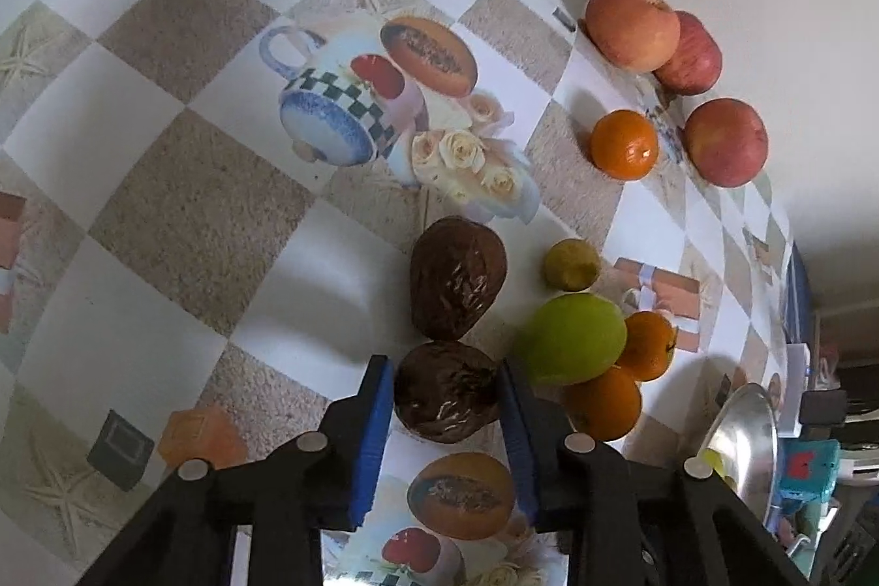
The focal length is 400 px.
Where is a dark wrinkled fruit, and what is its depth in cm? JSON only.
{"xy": [457, 277], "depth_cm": 13.5}
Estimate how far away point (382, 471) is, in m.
0.135
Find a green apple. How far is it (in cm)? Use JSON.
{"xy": [572, 339], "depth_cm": 14.6}
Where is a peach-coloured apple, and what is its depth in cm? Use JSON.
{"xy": [630, 23], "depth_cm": 21.6}
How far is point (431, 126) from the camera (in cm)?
17.2
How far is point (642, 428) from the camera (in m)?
0.203
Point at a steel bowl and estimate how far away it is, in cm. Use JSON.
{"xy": [743, 433], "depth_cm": 25.6}
